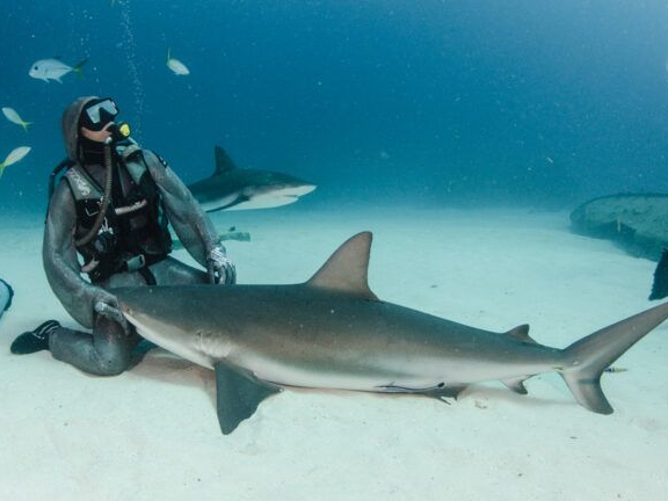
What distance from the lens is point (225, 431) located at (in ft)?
9.06

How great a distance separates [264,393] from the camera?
298 centimetres

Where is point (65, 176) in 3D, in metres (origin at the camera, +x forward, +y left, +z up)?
(3.89, 2.32, 0.64)

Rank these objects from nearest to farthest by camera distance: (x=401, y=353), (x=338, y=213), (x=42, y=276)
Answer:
(x=401, y=353)
(x=42, y=276)
(x=338, y=213)

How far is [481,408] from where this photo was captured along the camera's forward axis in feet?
11.5

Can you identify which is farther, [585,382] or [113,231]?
[113,231]

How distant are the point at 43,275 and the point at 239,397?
6.13 metres

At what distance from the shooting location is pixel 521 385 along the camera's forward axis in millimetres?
3464

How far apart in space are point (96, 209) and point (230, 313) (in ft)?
5.81

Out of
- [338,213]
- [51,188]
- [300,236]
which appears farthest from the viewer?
[338,213]

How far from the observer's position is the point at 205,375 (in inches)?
146

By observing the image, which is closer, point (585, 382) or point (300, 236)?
point (585, 382)

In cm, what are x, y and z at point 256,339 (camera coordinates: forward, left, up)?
(309, 52, -60)

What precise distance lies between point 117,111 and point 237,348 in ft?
7.82

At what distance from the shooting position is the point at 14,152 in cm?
663

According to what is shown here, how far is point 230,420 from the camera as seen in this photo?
2.78 metres

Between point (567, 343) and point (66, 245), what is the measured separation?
5060 mm

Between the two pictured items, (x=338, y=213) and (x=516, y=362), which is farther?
(x=338, y=213)

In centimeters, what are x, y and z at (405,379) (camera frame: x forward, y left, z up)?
(315, -48, -87)

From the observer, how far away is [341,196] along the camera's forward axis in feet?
122

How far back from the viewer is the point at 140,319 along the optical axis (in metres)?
3.17

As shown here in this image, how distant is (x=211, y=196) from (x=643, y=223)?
37.2 feet

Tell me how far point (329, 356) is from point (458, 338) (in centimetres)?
90
